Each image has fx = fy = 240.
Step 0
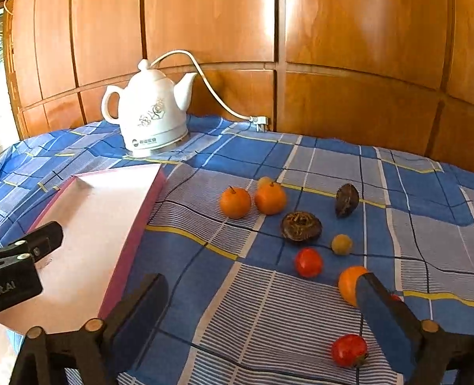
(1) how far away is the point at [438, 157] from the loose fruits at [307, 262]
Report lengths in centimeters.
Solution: 49.7 cm
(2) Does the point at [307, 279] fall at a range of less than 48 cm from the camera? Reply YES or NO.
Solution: YES
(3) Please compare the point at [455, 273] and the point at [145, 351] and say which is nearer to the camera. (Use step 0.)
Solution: The point at [145, 351]
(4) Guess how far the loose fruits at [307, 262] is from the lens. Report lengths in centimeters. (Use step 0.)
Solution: 21.6 cm
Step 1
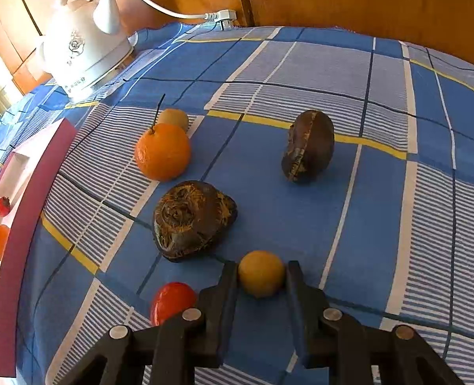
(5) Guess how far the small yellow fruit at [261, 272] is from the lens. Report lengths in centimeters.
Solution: 10.6 cm
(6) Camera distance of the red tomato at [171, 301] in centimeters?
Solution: 10.4 cm
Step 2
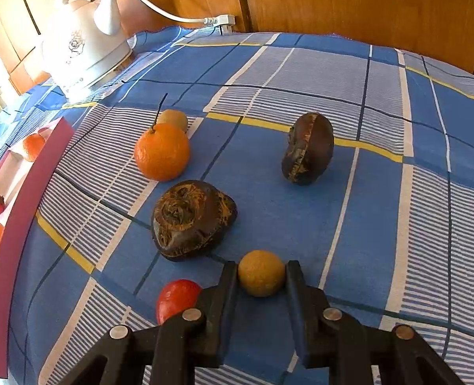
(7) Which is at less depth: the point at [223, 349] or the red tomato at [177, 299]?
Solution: The point at [223, 349]
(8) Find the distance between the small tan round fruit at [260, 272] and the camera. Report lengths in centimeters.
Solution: 10.6 cm
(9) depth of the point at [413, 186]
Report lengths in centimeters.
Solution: 12.7 cm
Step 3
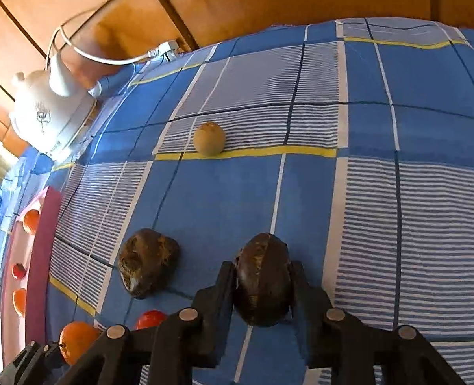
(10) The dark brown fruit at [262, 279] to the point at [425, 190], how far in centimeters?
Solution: 10.9 cm
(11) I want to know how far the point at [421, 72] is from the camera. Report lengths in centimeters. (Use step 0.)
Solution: 35.9 cm
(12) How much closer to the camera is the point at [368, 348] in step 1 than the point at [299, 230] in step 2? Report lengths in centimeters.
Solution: 7.2 cm
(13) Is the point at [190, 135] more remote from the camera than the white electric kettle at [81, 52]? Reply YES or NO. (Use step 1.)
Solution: NO
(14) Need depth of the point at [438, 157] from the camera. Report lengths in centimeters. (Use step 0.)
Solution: 43.2 cm
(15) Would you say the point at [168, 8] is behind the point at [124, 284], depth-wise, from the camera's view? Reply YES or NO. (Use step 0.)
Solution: YES
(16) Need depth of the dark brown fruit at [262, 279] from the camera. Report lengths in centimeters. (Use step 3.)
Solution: 9.1 cm
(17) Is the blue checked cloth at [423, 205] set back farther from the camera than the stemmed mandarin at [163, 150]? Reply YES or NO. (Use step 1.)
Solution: NO
